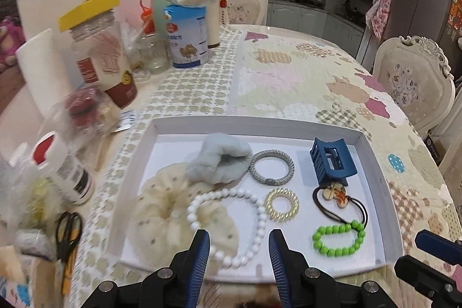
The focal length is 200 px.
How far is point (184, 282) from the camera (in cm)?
7.4
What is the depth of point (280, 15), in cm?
222.1
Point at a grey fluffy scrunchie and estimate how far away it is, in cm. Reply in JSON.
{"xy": [231, 153], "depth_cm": 22.6}
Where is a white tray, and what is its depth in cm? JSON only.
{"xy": [171, 140], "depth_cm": 29.3}
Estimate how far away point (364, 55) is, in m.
1.474
